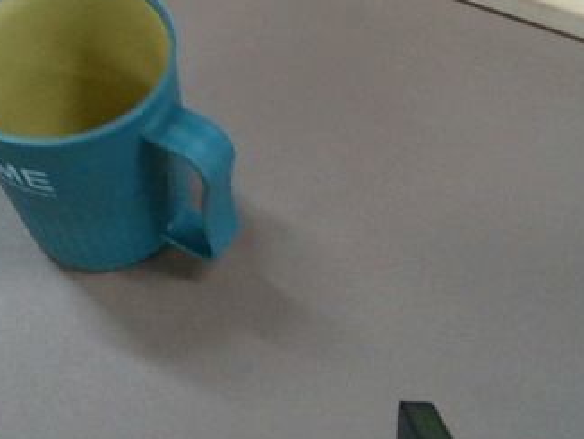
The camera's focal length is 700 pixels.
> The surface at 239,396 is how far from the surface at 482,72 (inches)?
I'd say 8.2 inches.
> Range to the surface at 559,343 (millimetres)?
It's about 288 millimetres away.
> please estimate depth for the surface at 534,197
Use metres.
I'd estimate 0.324 metres.
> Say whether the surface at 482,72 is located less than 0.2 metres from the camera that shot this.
No.
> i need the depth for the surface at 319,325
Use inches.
It's 11.3 inches away.
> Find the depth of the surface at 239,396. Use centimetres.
Roughly 27.1 centimetres from the viewpoint.
